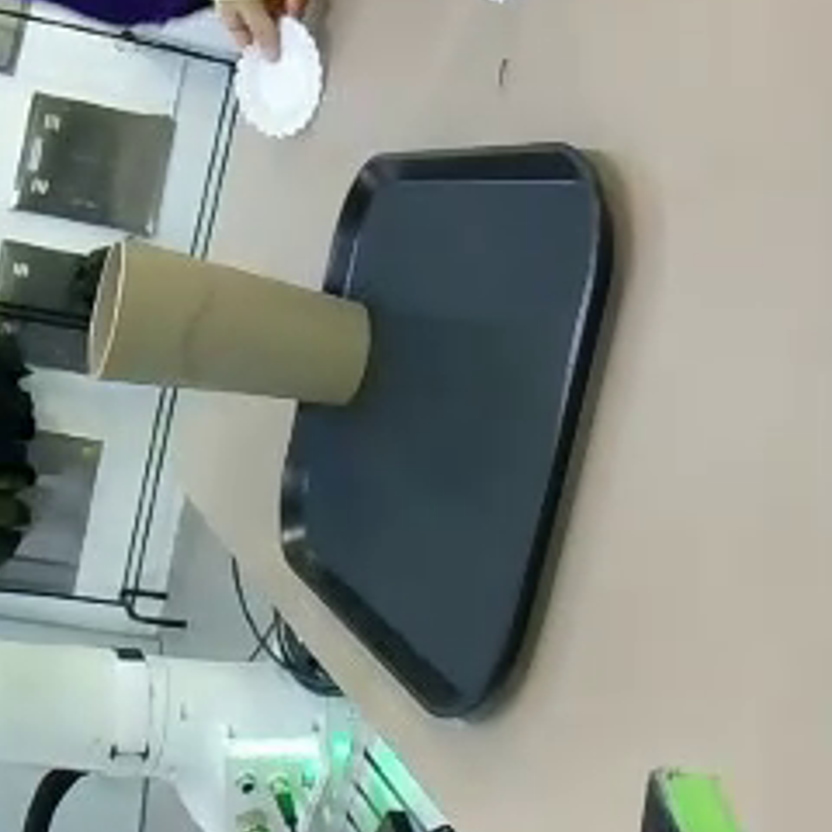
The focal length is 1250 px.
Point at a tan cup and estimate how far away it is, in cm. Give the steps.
Location: (188, 324)
Endpoints: (217, 389), (246, 271)
Span in pixels = √((246 - 217)² + (389 - 271)²) = 122 px
Physical span ≈ 7.1 cm
Distance from the camera = focal length × physical span / span in pixels = 1250 × 7.1 / 122 = 72.7 cm
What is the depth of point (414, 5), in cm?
76.9
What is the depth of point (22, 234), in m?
4.34
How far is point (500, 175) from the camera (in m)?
0.60
